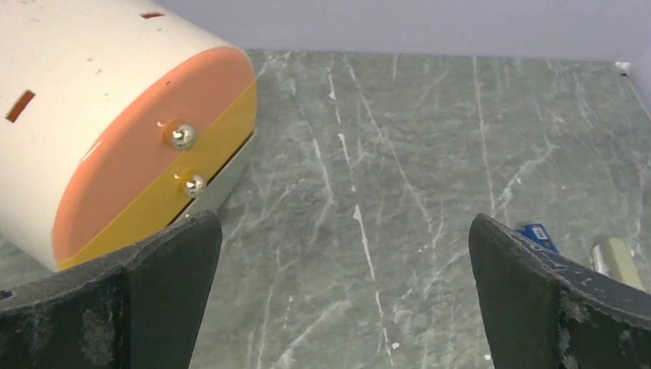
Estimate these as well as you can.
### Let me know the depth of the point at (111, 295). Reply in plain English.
Along the camera's viewing axis, the point at (111, 295) is 8.9 centimetres out.

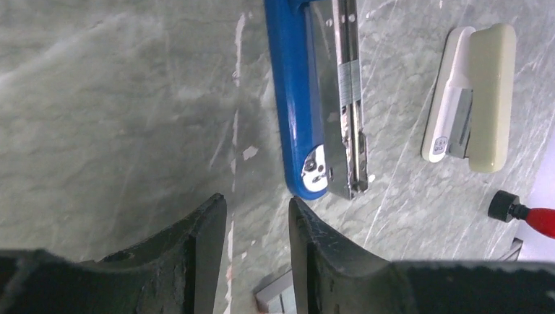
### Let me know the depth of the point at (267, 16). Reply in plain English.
Along the camera's viewing axis, the point at (267, 16) is 14.0 centimetres out.

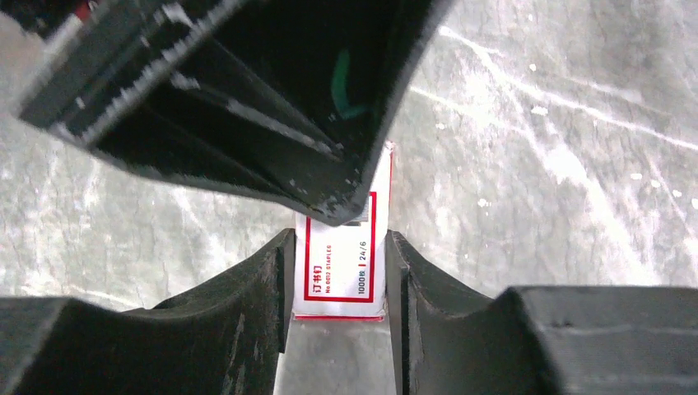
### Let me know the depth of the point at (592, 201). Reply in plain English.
Along the camera's viewing axis, the point at (592, 201) is 15.8 centimetres out.

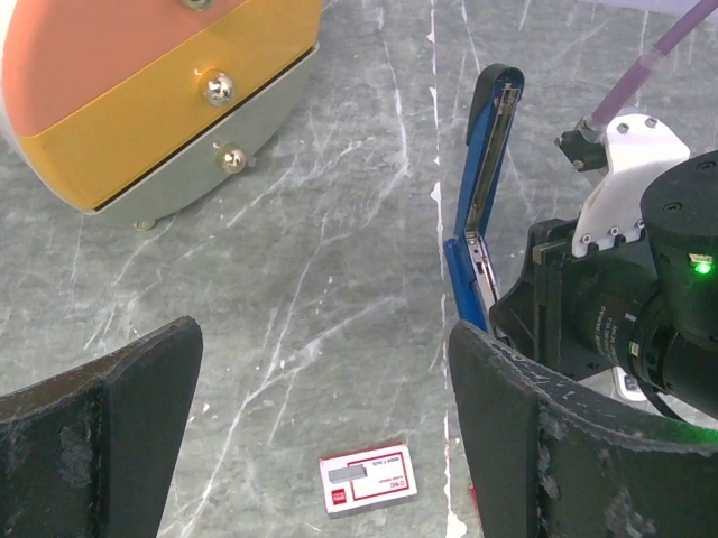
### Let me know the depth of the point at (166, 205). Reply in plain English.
Along the camera's viewing axis, the point at (166, 205) is 37.5 centimetres out.

